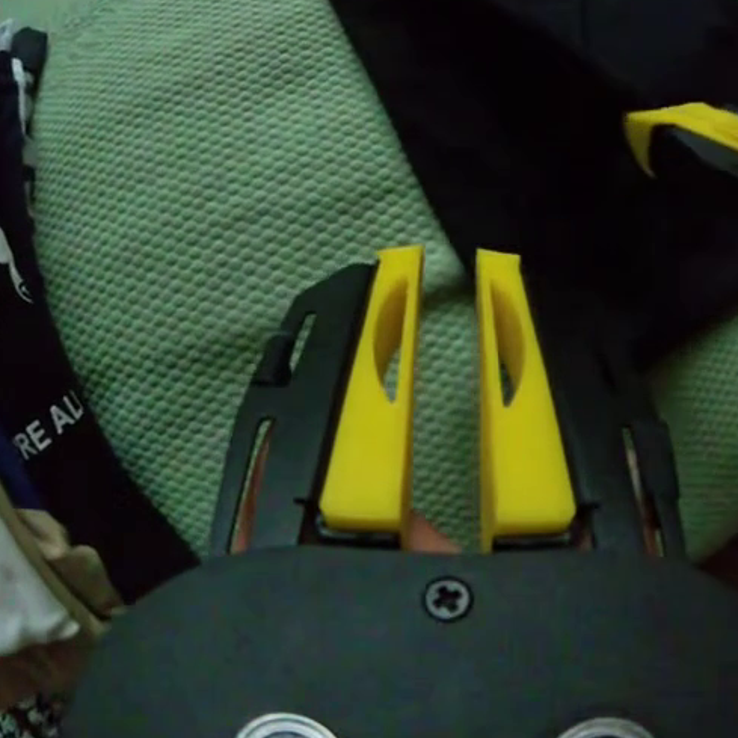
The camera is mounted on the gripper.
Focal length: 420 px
From where the picture was taken, the surface at (292, 193) is about 25 centimeters away.
The range from the camera to the surface at (213, 147) is 25 centimeters.
Along the camera's viewing axis, the surface at (637, 58) is 21 centimeters out.
